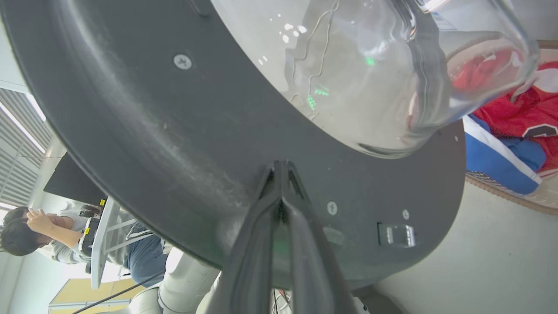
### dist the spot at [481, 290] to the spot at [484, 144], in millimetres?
around 307 mm

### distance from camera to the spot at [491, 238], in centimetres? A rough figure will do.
around 42 cm

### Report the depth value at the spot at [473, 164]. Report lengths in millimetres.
around 387 mm

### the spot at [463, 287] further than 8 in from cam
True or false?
true

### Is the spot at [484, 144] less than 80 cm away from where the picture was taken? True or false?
true

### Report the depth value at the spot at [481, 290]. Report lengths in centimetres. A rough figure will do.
around 42 cm

